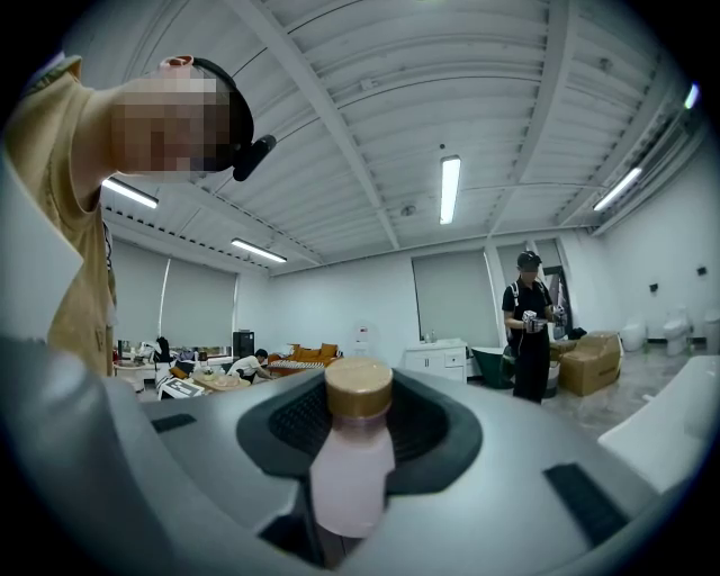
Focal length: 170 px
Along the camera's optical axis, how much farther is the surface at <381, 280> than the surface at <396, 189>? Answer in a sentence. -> Relative to the surface at <396, 189>, the surface at <381, 280> is further back by 156 cm.
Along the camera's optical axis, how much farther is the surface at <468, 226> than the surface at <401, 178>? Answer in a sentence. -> Relative to the surface at <401, 178>, the surface at <468, 226> is further back by 105 cm.
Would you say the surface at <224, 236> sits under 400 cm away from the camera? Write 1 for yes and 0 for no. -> 1
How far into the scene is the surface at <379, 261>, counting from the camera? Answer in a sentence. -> From the viewpoint of this photo, the surface at <379, 261> is 365 cm away.
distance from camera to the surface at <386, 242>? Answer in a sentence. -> Along the camera's viewing axis, the surface at <386, 242> is 344 cm out.
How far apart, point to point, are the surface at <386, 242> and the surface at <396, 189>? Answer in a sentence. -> The surface at <396, 189> lies at a distance from the surface at <386, 242> of about 150 cm.
